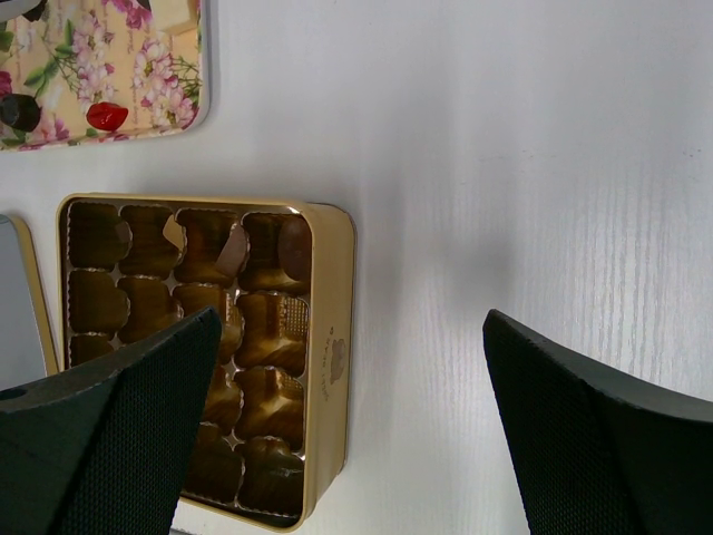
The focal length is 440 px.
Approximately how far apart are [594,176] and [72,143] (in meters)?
0.344

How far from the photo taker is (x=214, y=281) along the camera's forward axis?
25.1 centimetres

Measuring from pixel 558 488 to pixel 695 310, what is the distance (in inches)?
6.61

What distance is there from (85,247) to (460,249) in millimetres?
236

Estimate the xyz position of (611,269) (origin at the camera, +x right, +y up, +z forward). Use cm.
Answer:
(12.9, -0.1, 22.0)

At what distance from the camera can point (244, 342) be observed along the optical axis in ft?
0.802

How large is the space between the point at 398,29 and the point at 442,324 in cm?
16.9

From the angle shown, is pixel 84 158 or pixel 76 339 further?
pixel 84 158

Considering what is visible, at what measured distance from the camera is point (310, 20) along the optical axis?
261 mm

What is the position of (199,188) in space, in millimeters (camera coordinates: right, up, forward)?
(-109, 54, 299)

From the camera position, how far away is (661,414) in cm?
6.4

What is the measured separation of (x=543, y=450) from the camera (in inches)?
4.06

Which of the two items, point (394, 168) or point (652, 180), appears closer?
point (652, 180)

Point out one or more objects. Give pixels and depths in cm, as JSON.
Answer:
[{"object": "box", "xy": [331, 334], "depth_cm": 23.9}]

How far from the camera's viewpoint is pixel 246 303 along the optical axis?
24.4 centimetres

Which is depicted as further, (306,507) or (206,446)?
(206,446)

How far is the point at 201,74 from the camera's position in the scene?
28.1cm

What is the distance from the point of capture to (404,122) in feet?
0.813
